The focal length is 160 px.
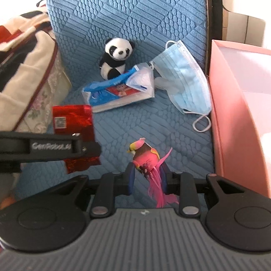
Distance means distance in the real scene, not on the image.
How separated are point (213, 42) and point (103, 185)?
0.275m

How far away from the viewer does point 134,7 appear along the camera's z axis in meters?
0.212

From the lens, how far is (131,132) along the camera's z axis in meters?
0.302

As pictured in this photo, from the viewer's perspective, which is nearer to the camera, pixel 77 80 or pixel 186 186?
pixel 186 186

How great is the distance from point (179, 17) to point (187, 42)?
52 millimetres

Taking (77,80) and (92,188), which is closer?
(92,188)

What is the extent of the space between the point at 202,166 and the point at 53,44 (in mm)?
440

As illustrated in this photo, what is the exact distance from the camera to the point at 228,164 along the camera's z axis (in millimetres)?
168

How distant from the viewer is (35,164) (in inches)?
11.58

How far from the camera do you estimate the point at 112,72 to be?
0.297 metres

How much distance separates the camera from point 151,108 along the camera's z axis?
32.4 cm

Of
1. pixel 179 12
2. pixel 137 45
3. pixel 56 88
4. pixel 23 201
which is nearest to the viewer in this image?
pixel 23 201

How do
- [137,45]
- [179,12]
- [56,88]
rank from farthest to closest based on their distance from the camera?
[56,88], [137,45], [179,12]

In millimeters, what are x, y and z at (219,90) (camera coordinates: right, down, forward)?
(129, -70, 208)

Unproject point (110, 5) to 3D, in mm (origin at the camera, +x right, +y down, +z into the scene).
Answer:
(-53, -246, 214)

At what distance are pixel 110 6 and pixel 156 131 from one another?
267mm

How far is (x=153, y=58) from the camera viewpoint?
0.954 feet

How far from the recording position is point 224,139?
187mm

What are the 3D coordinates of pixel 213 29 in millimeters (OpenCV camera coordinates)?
(136, -190, 202)

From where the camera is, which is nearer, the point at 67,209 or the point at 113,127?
the point at 67,209

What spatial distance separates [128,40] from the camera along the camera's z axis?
0.269 metres

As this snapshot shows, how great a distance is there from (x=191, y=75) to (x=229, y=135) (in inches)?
6.66

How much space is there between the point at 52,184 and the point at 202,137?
0.297 meters
